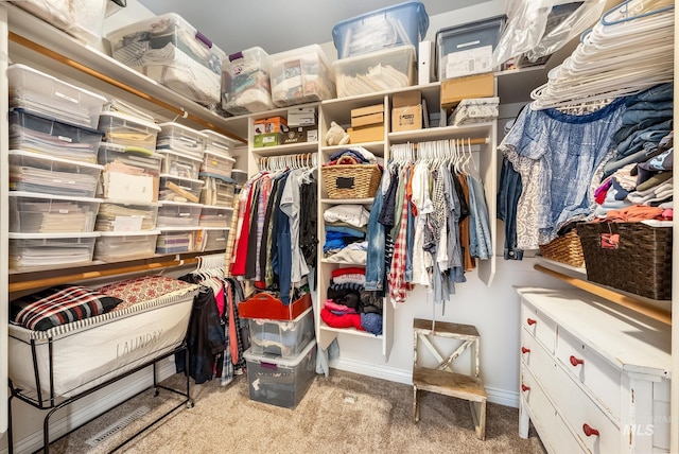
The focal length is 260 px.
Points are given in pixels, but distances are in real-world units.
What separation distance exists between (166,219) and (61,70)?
914 mm

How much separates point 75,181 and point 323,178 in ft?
4.08

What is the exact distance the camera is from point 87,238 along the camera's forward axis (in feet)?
4.32

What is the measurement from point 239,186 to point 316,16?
1422 millimetres

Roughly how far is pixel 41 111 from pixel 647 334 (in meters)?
2.47

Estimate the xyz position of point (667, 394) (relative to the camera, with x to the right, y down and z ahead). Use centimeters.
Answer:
(82, 42, 66)

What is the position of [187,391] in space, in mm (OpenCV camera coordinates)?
(-1023, 1108, 1763)

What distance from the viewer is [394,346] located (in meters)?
2.03

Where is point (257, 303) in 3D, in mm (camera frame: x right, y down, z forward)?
(-547, 511, 1744)

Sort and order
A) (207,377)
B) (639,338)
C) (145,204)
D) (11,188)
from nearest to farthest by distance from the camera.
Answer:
(639,338) < (11,188) < (145,204) < (207,377)

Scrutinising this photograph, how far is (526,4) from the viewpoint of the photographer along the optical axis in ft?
3.59

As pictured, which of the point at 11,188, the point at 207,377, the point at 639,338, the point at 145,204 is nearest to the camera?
the point at 639,338

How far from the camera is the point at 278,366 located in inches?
67.5

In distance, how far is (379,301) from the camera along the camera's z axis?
5.67 ft

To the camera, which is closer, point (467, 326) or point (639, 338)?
point (639, 338)

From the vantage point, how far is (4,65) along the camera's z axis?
104cm

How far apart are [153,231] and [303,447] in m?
1.48

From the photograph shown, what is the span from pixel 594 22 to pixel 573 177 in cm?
58

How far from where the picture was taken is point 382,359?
6.80ft

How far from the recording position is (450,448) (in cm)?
141

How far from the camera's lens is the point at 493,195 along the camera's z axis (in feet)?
4.77

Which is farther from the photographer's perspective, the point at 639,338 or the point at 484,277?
the point at 484,277

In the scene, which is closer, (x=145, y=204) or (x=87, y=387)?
(x=87, y=387)
